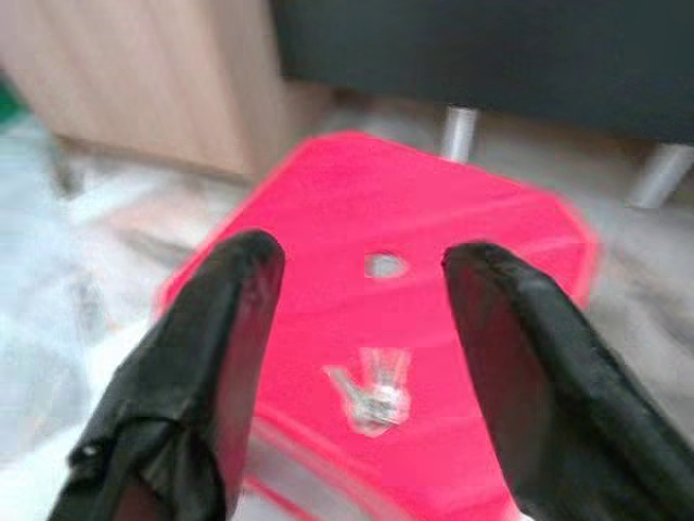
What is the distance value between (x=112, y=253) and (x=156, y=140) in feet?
0.86

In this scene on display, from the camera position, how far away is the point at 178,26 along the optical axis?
698 mm

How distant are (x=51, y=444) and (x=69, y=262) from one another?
38.6cm

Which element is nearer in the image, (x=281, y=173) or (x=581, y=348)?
(x=581, y=348)

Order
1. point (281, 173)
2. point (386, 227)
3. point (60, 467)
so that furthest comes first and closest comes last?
point (60, 467) > point (281, 173) > point (386, 227)

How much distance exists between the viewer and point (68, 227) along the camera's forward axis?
99.3cm

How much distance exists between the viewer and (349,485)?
25.5cm

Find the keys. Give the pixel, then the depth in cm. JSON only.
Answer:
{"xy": [372, 393], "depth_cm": 26.1}

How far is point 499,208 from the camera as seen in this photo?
0.35 meters

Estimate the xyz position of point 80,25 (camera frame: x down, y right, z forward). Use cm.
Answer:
(-41.0, -46.3, 77.2)

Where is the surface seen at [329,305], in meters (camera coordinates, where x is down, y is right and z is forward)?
(0.034, -0.009, 0.302)

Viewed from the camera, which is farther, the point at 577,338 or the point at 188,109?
the point at 188,109

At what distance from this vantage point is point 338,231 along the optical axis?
0.34 metres

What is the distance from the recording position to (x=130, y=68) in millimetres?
809

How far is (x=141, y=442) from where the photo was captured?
5.7cm

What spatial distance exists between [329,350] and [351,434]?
54mm

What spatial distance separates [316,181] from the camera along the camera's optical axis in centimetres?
38.3

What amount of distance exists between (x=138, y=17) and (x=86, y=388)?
633 mm
